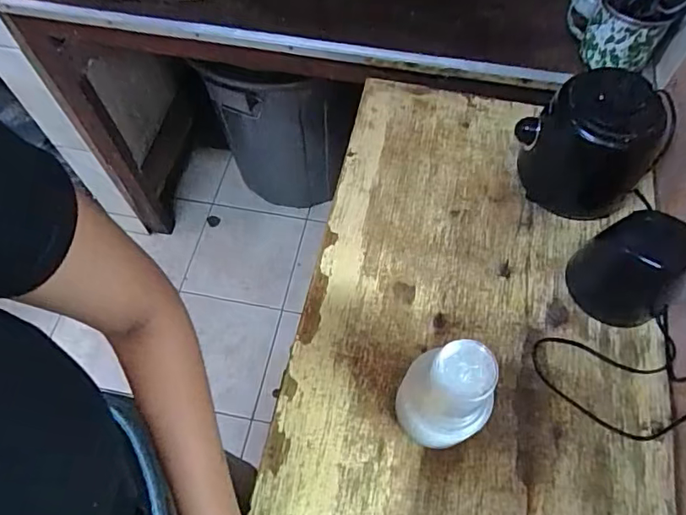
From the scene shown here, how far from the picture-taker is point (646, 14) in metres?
0.70

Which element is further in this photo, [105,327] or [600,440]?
[600,440]

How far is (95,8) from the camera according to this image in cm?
84.4

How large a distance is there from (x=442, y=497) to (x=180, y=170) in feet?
4.26

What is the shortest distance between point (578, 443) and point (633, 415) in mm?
74

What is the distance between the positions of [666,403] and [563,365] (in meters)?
0.12

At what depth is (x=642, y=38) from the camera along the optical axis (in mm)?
722

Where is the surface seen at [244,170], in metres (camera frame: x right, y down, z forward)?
(-0.295, -0.260, 1.596)

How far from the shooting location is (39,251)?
259 mm

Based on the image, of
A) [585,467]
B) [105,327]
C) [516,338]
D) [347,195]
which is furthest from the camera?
[347,195]

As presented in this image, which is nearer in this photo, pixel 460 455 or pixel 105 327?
pixel 105 327

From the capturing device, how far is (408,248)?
70.9cm

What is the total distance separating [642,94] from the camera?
2.040 feet

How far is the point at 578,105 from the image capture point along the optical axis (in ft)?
2.11

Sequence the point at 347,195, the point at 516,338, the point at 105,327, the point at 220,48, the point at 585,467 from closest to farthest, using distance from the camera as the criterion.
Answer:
the point at 105,327
the point at 585,467
the point at 516,338
the point at 347,195
the point at 220,48

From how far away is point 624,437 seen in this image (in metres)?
0.60

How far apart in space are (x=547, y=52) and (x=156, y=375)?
732 mm

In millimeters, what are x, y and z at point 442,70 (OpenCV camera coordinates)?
(155, -292, 821)

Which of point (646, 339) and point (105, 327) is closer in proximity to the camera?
point (105, 327)

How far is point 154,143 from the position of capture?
1.40 metres

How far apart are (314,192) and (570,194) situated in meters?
0.89

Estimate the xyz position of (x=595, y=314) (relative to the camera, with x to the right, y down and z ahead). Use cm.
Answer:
(31.2, 7.0, 65.8)

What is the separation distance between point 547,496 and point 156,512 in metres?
0.40
